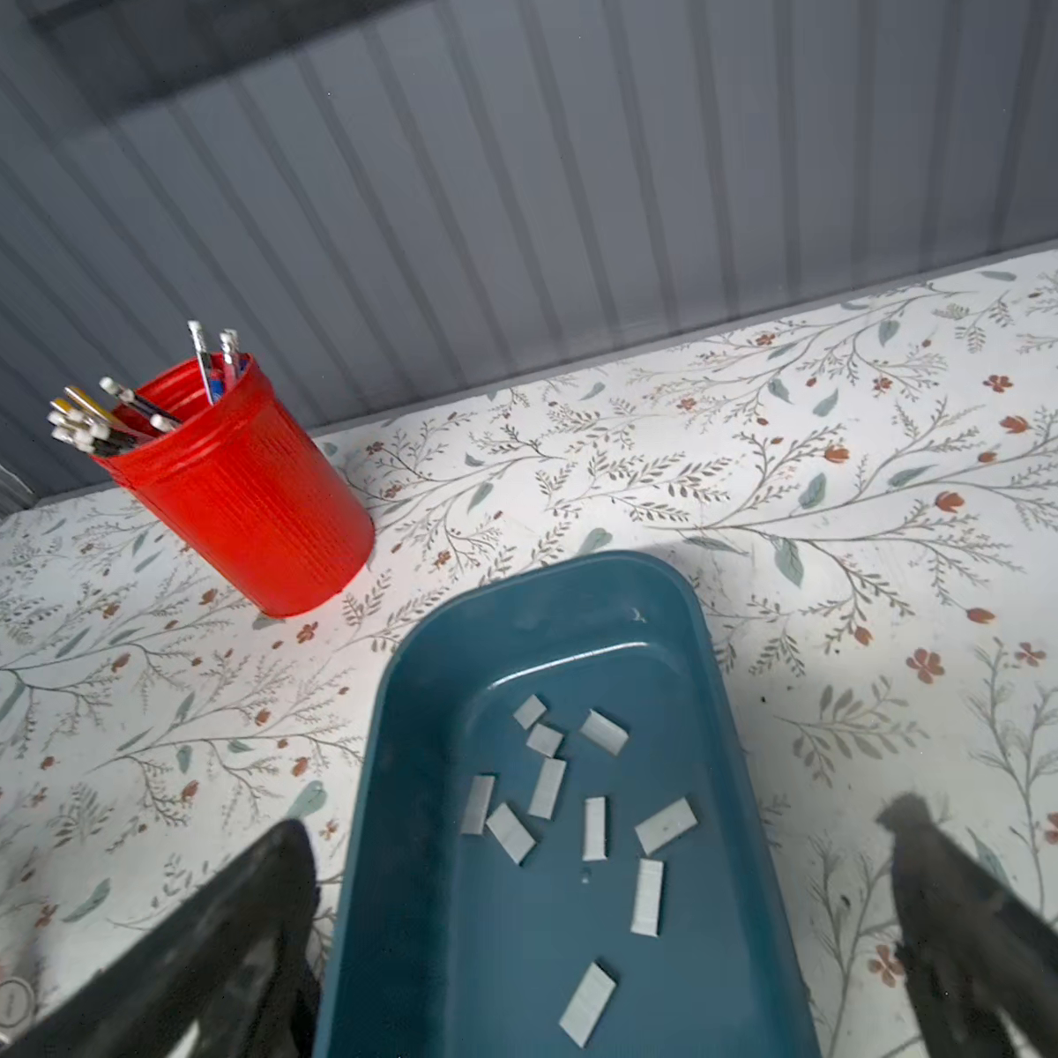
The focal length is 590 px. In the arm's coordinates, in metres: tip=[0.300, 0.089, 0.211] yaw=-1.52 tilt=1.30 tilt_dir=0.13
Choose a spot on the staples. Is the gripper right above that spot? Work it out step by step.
Staples: at (594, 827)
Spot straight below the gripper: (738, 1043)
Error right in the picture ≈ -0.055 m
Error up in the picture ≈ 0.077 m
Picture right, in the arm's axes = (cos(yaw), sin(yaw)) = (cos(-1.52), sin(-1.52)) = (0.051, -0.999)
Picture up, in the arm's axes = (-sin(yaw), cos(yaw)) = (0.999, 0.051)
Move = error right * picture right + error up * picture up = -0.055 * (0.051, -0.999) + 0.077 * (0.999, 0.051) = (0.074, 0.059) m
Target = tip + move = (0.300, 0.089) + (0.074, 0.059) = (0.374, 0.148) m
Distance to move = sqrt(0.074^2 + 0.059^2) = 0.095 m
Lined up (within 0.02 m)? 0.095 >= 0.02, so no
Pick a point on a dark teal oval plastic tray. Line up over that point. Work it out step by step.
Dark teal oval plastic tray: at (431, 953)
Spot straight below the gripper: (738, 1043)
Error right in the picture ≈ -0.128 m
Error up in the picture ≈ 0.033 m
Picture right, in the arm's axes = (cos(yaw), sin(yaw)) = (cos(-1.52), sin(-1.52)) = (0.051, -0.999)
Picture up, in the arm's axes = (-sin(yaw), cos(yaw)) = (0.999, 0.051)
Move = error right * picture right + error up * picture up = -0.128 * (0.051, -0.999) + 0.033 * (0.999, 0.051) = (0.026, 0.130) m
Target = tip + move = (0.300, 0.089) + (0.026, 0.130) = (0.326, 0.219) m
Distance to move = sqrt(0.026^2 + 0.130^2) = 0.133 m
Lined up before moving (within 0.02 m)? 0.133 >= 0.02, so no
